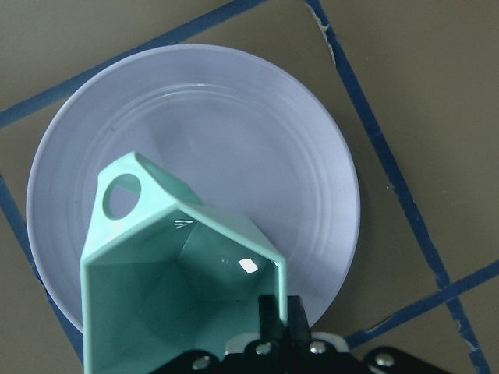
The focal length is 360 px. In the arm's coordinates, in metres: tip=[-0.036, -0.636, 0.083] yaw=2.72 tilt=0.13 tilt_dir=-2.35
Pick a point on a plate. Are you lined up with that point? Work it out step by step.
Plate: at (212, 112)
Where the gripper would land: (271, 291)
Gap right in the picture ~ -0.033 m
Gap up in the picture ~ 0.108 m
Picture right, in the arm's axes = (cos(yaw), sin(yaw)) = (cos(2.72), sin(2.72)) = (-0.912, 0.409)
Picture up, in the arm's axes = (-sin(yaw), cos(yaw)) = (-0.409, -0.912)
Move = gap right * picture right + gap up * picture up = -0.033 * (-0.912, 0.409) + 0.108 * (-0.409, -0.912) = (-0.014, -0.112) m
Goal = tip + move = (-0.036, -0.636) + (-0.014, -0.112) = (-0.050, -0.748) m
Distance to move = sqrt((-0.014)**2 + (-0.112)**2) = 0.113 m
Lined up (within 0.02 m)? 0.113 >= 0.02, so no
